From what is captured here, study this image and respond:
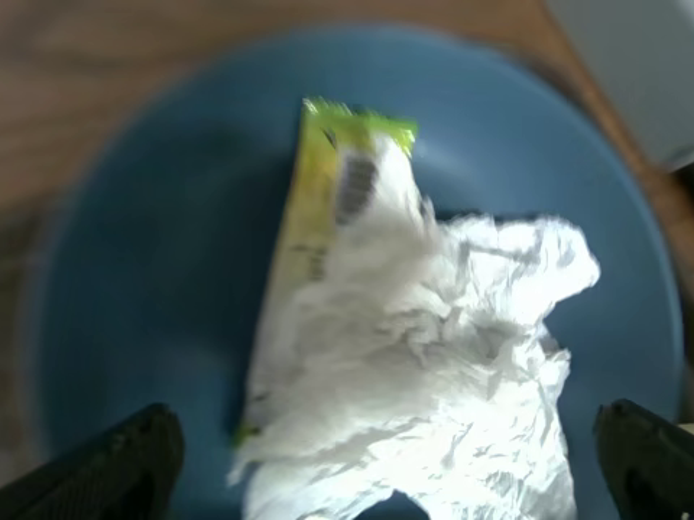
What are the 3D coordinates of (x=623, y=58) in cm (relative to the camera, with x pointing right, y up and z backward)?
(12.9, 9.5, -20.8)

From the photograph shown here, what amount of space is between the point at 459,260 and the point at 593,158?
6.2cm

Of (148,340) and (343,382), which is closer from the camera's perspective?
(343,382)

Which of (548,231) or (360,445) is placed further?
(548,231)

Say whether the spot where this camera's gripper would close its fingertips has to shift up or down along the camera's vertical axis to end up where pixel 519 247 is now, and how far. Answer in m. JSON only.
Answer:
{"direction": "up", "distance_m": 0.039}

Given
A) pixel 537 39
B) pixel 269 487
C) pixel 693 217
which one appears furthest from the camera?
pixel 537 39

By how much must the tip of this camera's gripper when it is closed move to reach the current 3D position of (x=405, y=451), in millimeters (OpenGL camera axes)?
(12, -29, -57)

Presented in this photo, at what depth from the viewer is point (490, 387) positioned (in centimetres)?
16.0

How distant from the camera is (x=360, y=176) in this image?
17.6cm

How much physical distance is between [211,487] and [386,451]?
0.234 feet

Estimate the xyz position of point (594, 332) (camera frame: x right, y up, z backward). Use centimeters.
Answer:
(9.3, -2.8, -16.9)

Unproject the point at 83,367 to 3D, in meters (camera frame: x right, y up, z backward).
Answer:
(-0.089, -0.036, -0.165)

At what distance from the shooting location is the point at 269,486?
14.6cm

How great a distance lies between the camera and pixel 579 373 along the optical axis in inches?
6.64

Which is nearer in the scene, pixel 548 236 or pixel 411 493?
pixel 411 493

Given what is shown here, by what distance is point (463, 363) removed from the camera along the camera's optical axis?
0.161 m

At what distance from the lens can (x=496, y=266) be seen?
0.180 m

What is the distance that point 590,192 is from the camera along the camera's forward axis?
0.169 metres

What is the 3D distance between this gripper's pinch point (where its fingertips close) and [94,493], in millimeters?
50

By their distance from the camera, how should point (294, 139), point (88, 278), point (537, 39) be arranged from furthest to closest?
point (537, 39), point (294, 139), point (88, 278)

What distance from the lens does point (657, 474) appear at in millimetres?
72

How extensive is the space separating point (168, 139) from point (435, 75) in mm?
102

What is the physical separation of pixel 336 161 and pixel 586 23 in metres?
0.149

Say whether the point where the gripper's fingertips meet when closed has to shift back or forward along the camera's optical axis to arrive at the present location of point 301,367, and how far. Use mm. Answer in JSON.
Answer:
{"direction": "forward", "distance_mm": 63}

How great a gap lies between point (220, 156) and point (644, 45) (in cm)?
19.0

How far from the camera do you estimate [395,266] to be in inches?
6.38

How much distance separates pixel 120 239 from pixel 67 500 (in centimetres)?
12.3
